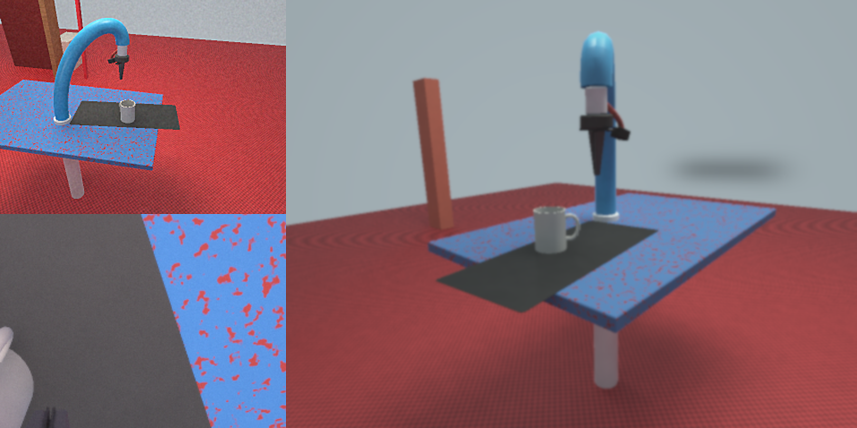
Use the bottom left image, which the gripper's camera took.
Along the camera's viewing axis, the spot at pixel (103, 222) is 0.260 m out.
Along the camera's viewing axis, the spot at pixel (121, 415) is 0.310 m out.
Along the camera's viewing axis, the spot at pixel (104, 342) is 0.288 m out.
